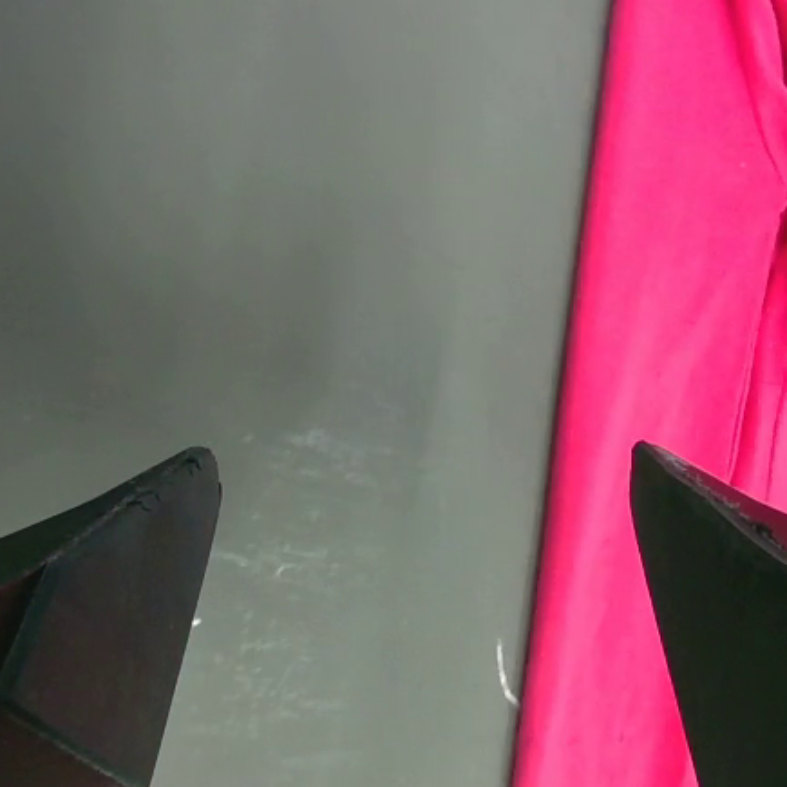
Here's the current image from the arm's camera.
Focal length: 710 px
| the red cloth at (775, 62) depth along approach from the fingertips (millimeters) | 201 |
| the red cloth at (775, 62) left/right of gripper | right |
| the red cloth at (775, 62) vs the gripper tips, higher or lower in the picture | higher |
